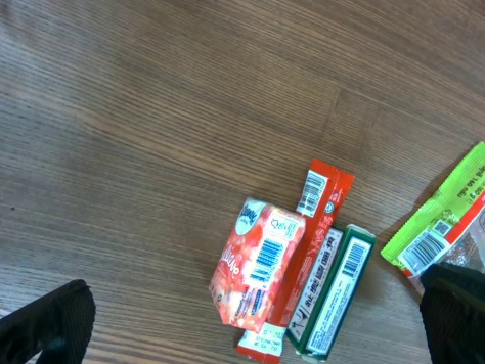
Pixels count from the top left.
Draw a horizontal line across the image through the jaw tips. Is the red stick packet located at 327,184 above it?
yes
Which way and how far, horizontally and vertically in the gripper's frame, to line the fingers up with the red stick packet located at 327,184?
5.2 cm right, 4.1 cm down
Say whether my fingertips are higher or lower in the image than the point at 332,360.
higher
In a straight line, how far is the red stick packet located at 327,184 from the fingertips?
around 16.7 cm
